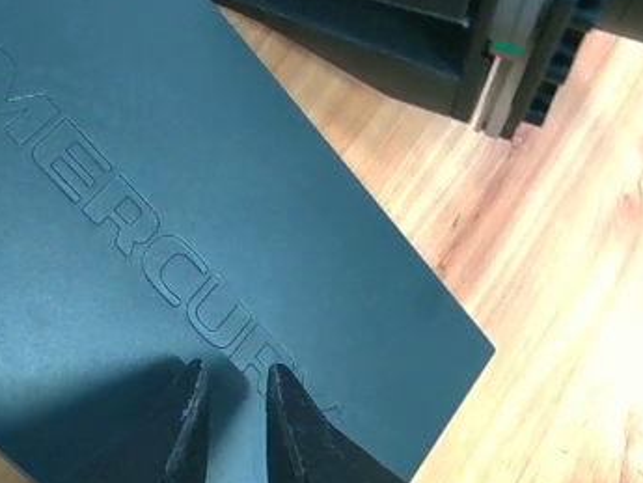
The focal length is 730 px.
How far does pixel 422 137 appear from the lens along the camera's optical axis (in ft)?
0.736

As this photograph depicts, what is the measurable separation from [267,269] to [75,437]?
0.179 ft

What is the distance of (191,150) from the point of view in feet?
0.507

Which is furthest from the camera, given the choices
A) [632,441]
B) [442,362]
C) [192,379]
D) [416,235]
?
[632,441]

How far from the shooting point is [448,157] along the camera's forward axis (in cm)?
22.9

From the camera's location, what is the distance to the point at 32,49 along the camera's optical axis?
13.8 cm

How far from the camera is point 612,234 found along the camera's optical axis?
26.9 centimetres

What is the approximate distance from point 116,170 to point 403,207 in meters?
0.098

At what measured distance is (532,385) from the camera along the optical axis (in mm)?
239

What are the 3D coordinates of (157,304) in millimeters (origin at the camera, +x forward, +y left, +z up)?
(146, 34, -13)

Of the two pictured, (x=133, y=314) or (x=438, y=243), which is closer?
(x=133, y=314)

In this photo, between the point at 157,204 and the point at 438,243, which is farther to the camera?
the point at 438,243

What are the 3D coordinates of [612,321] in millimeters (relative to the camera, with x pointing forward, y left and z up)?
(264, -101, -28)

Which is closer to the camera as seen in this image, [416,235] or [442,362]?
[442,362]

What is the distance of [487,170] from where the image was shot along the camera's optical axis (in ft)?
0.780

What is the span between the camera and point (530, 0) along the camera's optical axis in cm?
14.3

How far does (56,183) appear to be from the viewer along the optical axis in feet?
0.451

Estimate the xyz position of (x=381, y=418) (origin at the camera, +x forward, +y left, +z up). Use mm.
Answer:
(174, -14, -42)

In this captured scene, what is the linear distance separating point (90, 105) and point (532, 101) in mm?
107

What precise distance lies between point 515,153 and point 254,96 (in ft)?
0.368

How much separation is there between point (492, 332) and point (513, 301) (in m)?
0.014

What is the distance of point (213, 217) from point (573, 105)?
15.9 centimetres

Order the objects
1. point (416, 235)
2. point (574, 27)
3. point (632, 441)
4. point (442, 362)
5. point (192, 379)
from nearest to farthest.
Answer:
point (192, 379)
point (574, 27)
point (442, 362)
point (416, 235)
point (632, 441)
